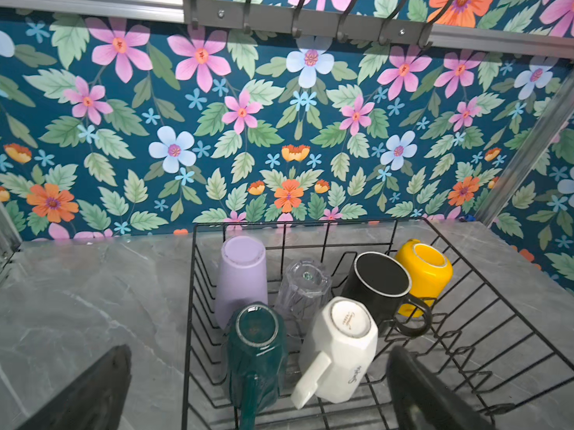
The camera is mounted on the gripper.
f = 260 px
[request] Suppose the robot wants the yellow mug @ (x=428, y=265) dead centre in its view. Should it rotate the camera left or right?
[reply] right
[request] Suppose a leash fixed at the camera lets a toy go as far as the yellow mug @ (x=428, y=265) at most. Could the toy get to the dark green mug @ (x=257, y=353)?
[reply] yes
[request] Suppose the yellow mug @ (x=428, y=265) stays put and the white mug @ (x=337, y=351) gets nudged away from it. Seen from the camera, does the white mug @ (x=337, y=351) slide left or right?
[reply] left
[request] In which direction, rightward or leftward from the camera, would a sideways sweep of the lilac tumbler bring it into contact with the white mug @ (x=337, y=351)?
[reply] rightward
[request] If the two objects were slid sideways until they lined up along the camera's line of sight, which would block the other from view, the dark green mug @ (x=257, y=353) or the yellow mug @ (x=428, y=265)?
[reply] the dark green mug
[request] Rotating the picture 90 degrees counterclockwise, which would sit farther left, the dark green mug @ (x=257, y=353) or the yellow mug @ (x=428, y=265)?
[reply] the yellow mug
